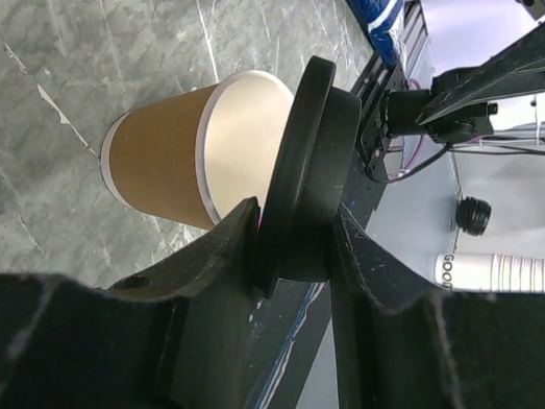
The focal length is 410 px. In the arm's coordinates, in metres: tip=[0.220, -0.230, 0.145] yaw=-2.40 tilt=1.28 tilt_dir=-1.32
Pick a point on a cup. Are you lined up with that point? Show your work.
Cup: at (167, 163)
Going straight down, the gripper lands at: (199, 208)
Offset right in the image ≈ -0.002 m
Offset up in the image ≈ 0.021 m
Image right, in the arm's axes = (cos(yaw), sin(yaw)) = (cos(-2.40), sin(-2.40)) = (-0.737, -0.675)
Image up, in the arm's axes = (-sin(yaw), cos(yaw)) = (0.675, -0.737)
Move = offset right * image right + offset up * image up = -0.002 * (-0.737, -0.675) + 0.021 * (0.675, -0.737) = (0.016, -0.014) m
Target = tip + move = (0.220, -0.230) + (0.016, -0.014) = (0.236, -0.244) m
Distance to move = sqrt(0.016^2 + (-0.014)^2) = 0.021 m
Lined up (within 0.02 m)? 0.021 >= 0.02, so no
